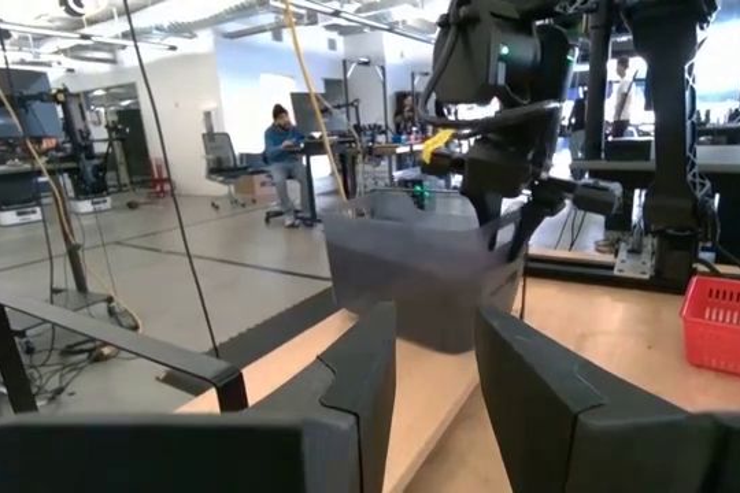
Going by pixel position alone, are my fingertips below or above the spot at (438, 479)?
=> above
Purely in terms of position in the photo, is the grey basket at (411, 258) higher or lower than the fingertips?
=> higher
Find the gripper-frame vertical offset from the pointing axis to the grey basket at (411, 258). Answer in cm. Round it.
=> 9 centimeters down
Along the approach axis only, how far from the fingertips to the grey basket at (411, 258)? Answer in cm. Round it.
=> approx. 28 centimeters
